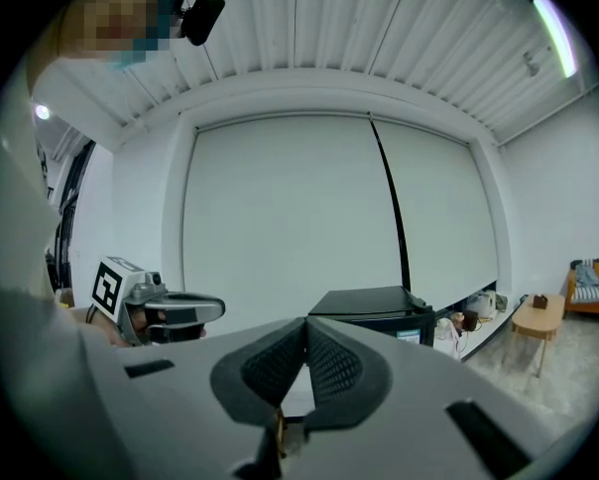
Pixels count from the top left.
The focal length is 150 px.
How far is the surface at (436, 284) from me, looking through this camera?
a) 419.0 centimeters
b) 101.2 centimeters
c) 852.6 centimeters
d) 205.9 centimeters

b)

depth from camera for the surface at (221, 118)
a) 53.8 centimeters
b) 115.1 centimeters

b)

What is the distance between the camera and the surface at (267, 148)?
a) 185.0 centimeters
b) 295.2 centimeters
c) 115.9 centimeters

c)

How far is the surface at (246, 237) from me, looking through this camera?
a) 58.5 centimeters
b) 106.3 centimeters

b)

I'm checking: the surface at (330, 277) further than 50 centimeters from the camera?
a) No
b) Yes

b)

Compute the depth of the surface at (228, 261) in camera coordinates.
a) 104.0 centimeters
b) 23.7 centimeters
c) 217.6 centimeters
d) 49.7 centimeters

a)

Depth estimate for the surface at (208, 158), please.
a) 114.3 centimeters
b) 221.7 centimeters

a)

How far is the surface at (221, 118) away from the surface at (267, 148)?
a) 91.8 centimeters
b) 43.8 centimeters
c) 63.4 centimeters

c)

